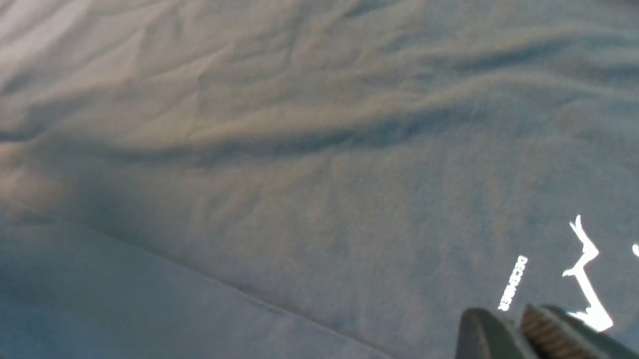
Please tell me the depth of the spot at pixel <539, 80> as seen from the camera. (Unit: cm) 34.4 cm.
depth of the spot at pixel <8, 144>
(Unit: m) 0.370 m.
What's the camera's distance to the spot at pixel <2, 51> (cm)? 39.8 cm.
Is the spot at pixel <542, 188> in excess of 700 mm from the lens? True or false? False.
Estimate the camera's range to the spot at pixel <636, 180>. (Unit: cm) 31.2 cm.
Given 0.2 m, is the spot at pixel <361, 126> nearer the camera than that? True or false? False.
